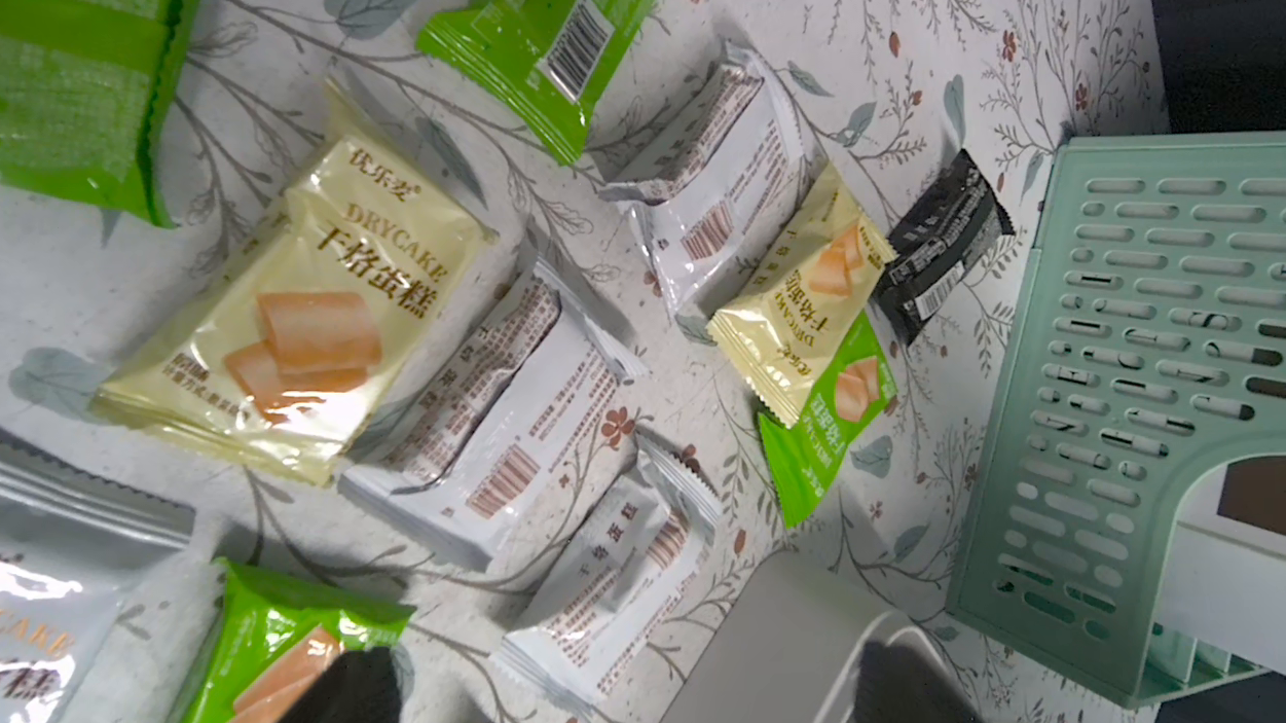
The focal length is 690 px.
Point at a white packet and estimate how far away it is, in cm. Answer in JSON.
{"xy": [628, 564], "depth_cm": 22.4}
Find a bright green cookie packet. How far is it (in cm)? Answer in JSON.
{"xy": [854, 388], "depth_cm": 28.9}
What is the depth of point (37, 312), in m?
0.146
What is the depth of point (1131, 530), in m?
0.330
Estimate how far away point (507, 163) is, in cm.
20.3
